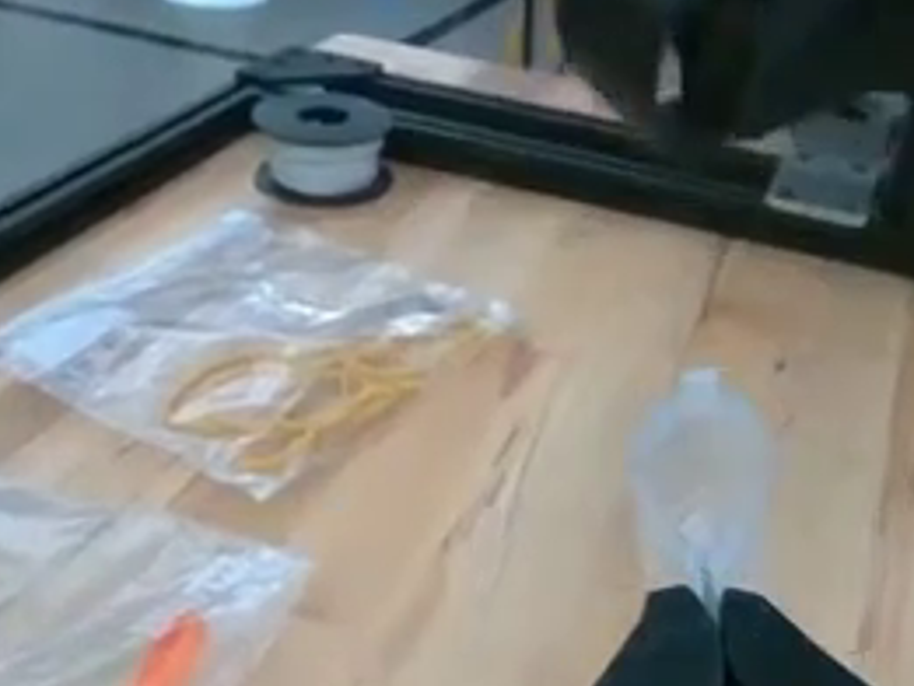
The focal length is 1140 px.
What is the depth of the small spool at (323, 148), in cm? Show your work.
True size ≈ 5.2 cm
Edges: (271, 148), (379, 148)
Size in the image = 379 − 271 = 108 px
Depth = focal length × true size / size in the image = 1140 × 5.2 / 108 = 54.9 cm
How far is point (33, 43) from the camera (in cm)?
289.4
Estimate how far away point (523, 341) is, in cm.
47.0
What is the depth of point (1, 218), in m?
0.469
